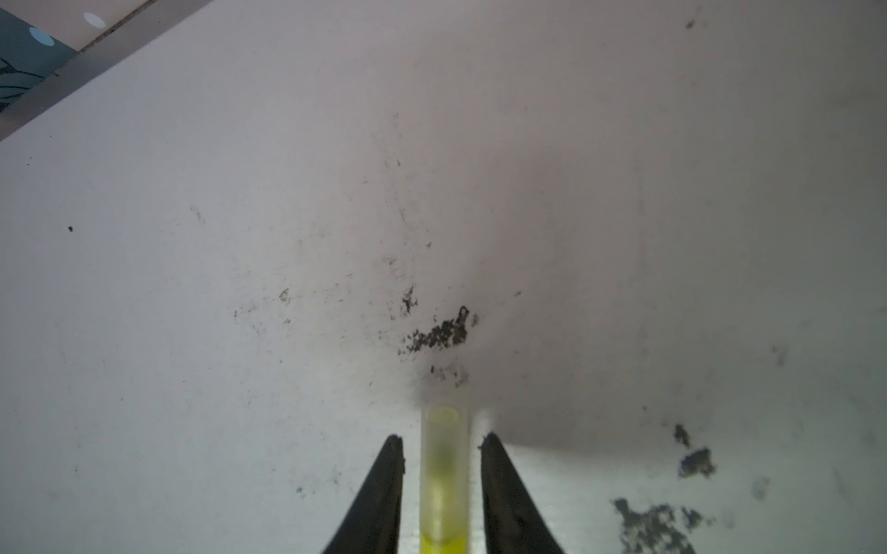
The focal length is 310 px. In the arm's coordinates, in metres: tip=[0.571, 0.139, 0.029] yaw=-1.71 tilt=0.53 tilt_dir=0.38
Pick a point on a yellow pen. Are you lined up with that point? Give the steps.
Yellow pen: pixel (444, 480)
Where the gripper would land: (446, 444)
Gap right in the image ~ 0.000 m
Gap up in the image ~ -0.010 m
Image right, in the arm's axes = (cos(yaw), sin(yaw)) = (cos(-1.71), sin(-1.71)) = (-0.139, -0.990)
Image up, in the arm's axes = (-sin(yaw), cos(yaw)) = (0.990, -0.139)
Move = gap right * image right + gap up * image up = 0.000 * (-0.139, -0.990) + (-0.010) * (0.990, -0.139) = (-0.010, 0.001) m
New position = tip + move = (0.571, 0.139) + (-0.010, 0.001) = (0.561, 0.140) m
Distance to move = sqrt((-0.010)**2 + 0.001**2) = 0.010 m
Lined up (within 0.02 m)? 0.010 < 0.02, so yes
